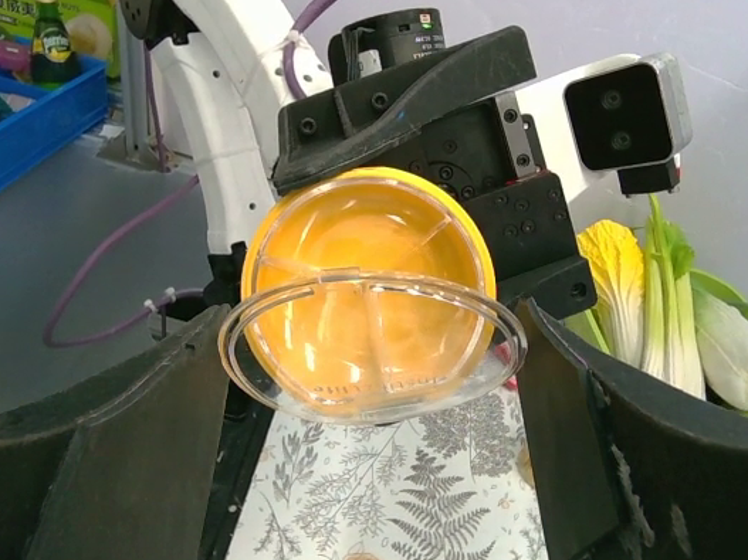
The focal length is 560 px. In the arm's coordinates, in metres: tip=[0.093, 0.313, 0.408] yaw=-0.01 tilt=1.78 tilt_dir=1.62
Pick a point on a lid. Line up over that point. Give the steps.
Lid: at (371, 376)
Spot straight below the gripper: (355, 386)
Offset right in the picture: about 0.004 m
Offset up in the picture: about 0.003 m
Picture right, in the arm's axes = (cos(yaw), sin(yaw)) = (cos(-0.01), sin(-0.01)) = (1.000, -0.010)
Picture up, in the arm's axes = (-sin(yaw), cos(yaw)) = (0.010, 1.000)
Move = offset right * picture right + offset up * picture up = 0.004 * (1.000, -0.010) + 0.003 * (0.010, 1.000) = (0.004, 0.003) m
New position = tip + move = (0.093, 0.313) + (0.004, 0.003) = (0.097, 0.316) m
Length of the move = sqrt(0.004^2 + 0.003^2) = 0.005 m
Lined up before moving (within 0.02 m)? 0.005 < 0.02, so yes
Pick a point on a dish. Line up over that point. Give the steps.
Dish: at (368, 234)
Spot straight below the gripper: (355, 386)
Offset right in the picture: about -0.005 m (measured parallel to the ground, though from here the point appears right of the landing spot)
Offset up in the picture: about 0.030 m
Picture right, in the arm's axes = (cos(yaw), sin(yaw)) = (cos(-0.01), sin(-0.01)) = (1.000, -0.010)
Picture up, in the arm's axes = (-sin(yaw), cos(yaw)) = (0.010, 1.000)
Move = offset right * picture right + offset up * picture up = -0.005 * (1.000, -0.010) + 0.030 * (0.010, 1.000) = (-0.005, 0.030) m
New position = tip + move = (0.093, 0.313) + (-0.005, 0.030) = (0.088, 0.343) m
Length of the move = sqrt((-0.005)^2 + 0.030^2) = 0.030 m
Lined up before moving (within 0.02 m)? 0.030 >= 0.02, so no
